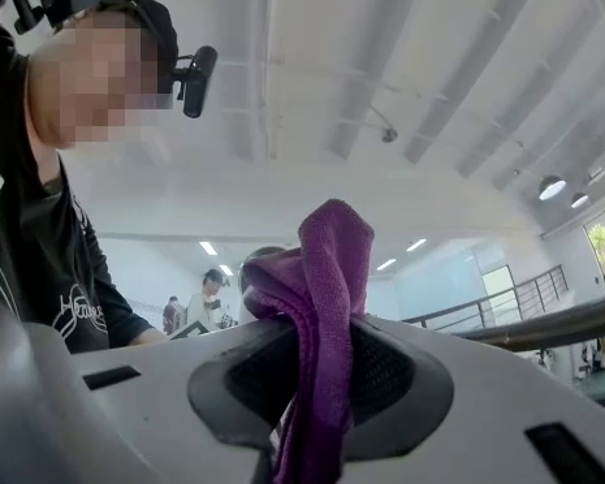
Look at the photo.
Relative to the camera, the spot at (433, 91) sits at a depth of 208.5 centimetres.
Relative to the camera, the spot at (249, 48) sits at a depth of 148.8 centimetres.
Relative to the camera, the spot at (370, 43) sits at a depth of 154.8 centimetres.
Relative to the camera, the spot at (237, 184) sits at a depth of 287.6 centimetres.
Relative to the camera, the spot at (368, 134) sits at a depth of 285.7 centimetres.
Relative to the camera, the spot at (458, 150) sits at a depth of 297.5 centimetres.
